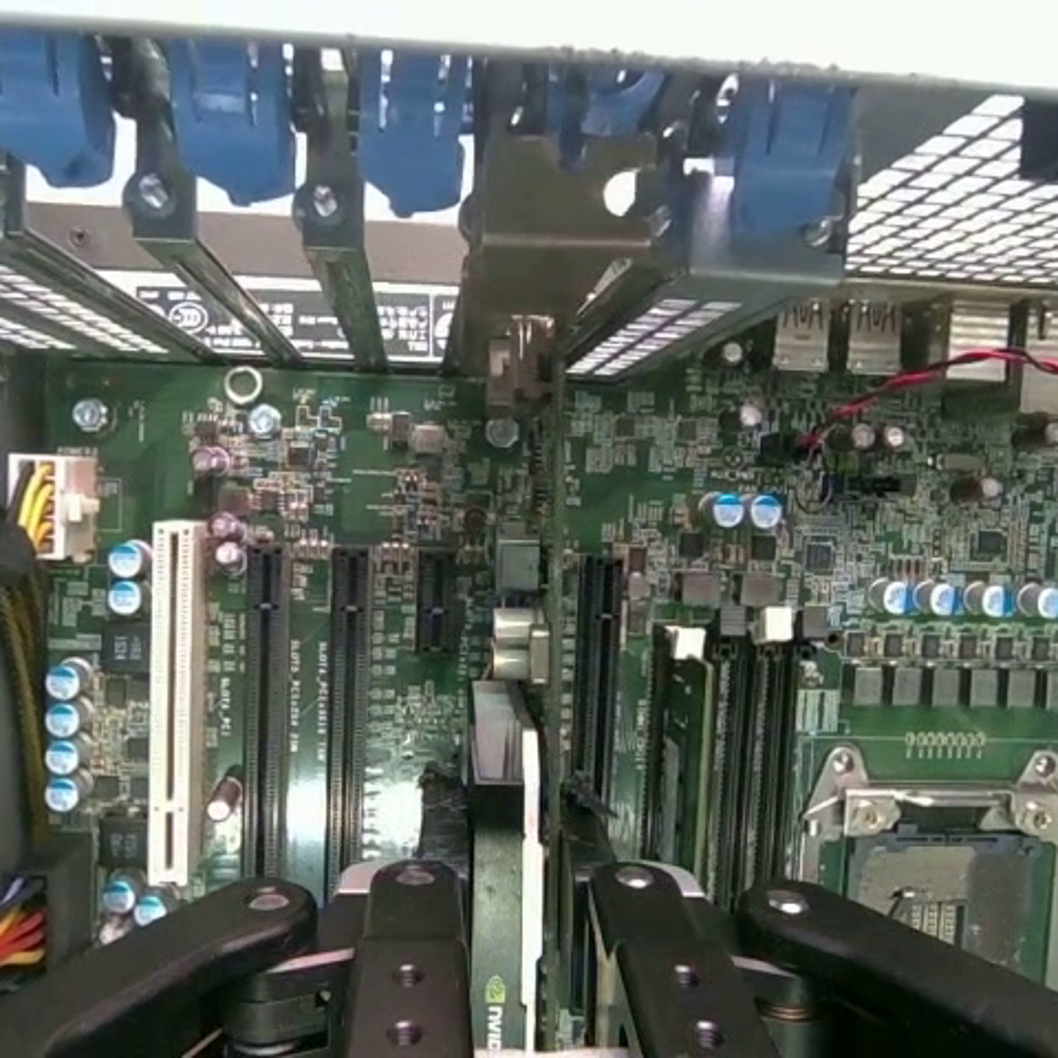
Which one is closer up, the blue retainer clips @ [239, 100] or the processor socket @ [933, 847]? The blue retainer clips.
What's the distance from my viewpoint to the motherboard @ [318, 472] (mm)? The motherboard @ [318, 472] sits about 214 mm away.
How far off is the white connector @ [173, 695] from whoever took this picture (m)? Around 0.203 m.
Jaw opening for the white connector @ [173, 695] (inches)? Roughly 0.5 in.
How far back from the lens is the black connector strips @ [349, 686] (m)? It's roughly 0.217 m from the lens.
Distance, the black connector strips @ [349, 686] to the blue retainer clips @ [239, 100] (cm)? Just about 15.2 cm.
